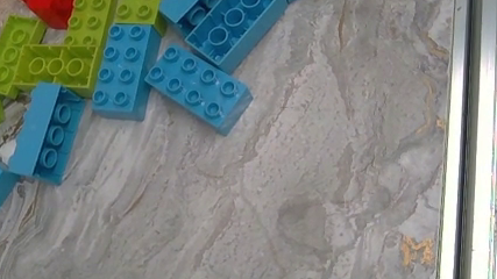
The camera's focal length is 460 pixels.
> Is the light blue brick at x=120, y=95 most distant from the left or right edge of the photo?
right
> If only the right half of the picture were kept, would the light blue brick at x=120, y=95 be cropped out?
yes
